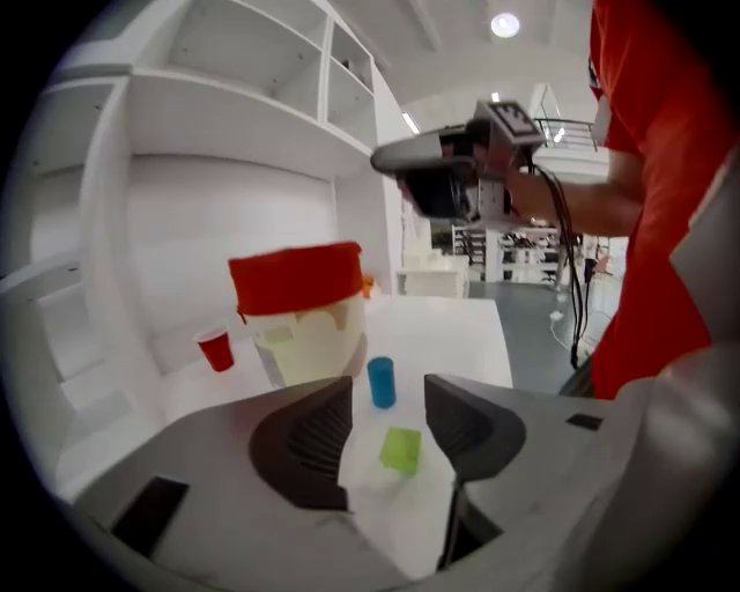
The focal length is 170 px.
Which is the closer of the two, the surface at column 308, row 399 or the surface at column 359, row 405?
the surface at column 308, row 399

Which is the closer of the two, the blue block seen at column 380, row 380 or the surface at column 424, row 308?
the blue block seen at column 380, row 380

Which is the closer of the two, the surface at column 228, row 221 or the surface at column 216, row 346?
the surface at column 216, row 346

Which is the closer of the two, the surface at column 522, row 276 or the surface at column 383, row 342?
the surface at column 383, row 342

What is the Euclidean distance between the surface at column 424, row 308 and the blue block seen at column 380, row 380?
34.2cm

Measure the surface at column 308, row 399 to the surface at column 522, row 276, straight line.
391.2cm

